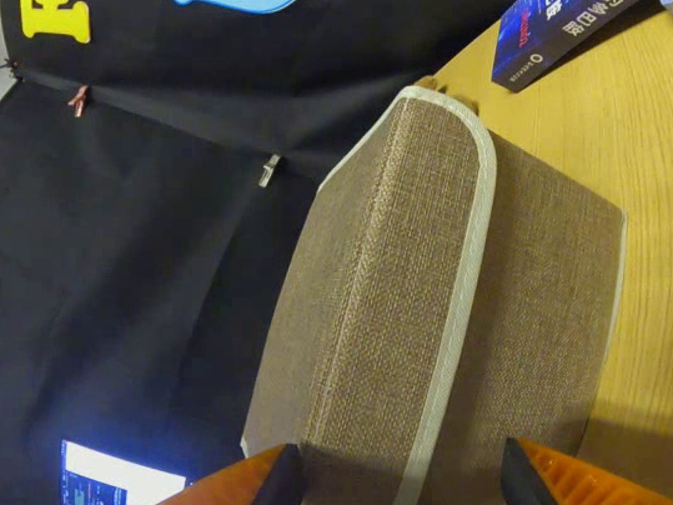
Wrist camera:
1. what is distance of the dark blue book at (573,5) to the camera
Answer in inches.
10.5 inches
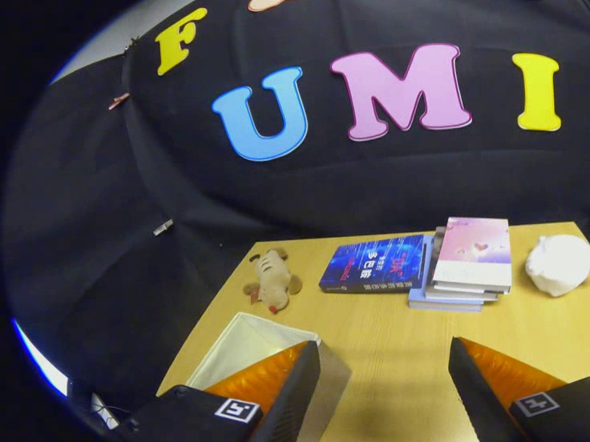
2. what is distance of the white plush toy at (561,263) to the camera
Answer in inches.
11.9 inches
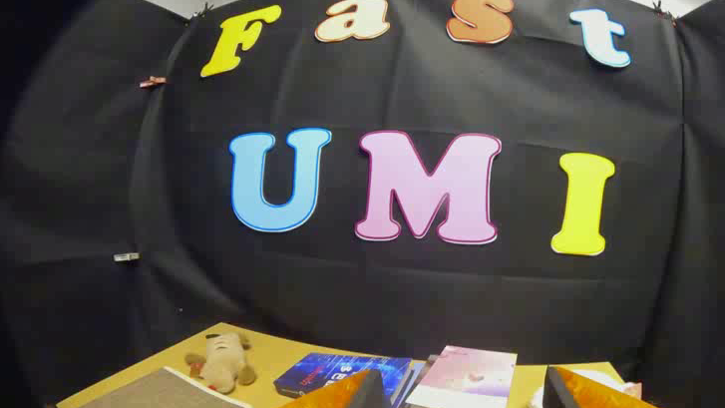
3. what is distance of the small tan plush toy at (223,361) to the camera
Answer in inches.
24.9 inches
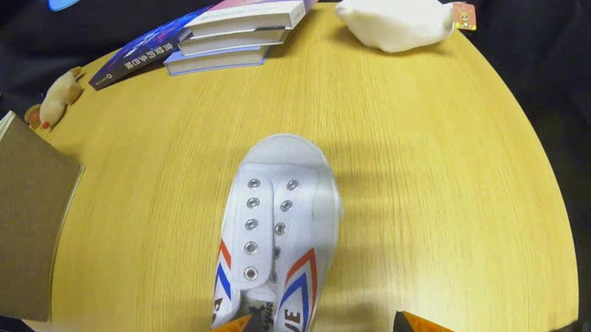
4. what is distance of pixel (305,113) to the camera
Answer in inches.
11.7 inches
